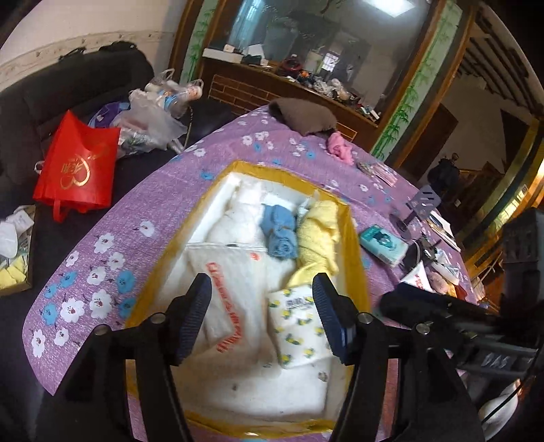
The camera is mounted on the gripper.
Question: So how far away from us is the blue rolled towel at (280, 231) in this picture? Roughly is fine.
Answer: 22 cm.

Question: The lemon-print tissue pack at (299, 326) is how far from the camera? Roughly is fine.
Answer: 16 cm.

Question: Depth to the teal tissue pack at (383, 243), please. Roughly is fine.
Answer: 29 cm.

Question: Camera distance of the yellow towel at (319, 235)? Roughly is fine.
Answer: 22 cm.

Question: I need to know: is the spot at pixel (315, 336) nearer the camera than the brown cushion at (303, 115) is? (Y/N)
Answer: Y.

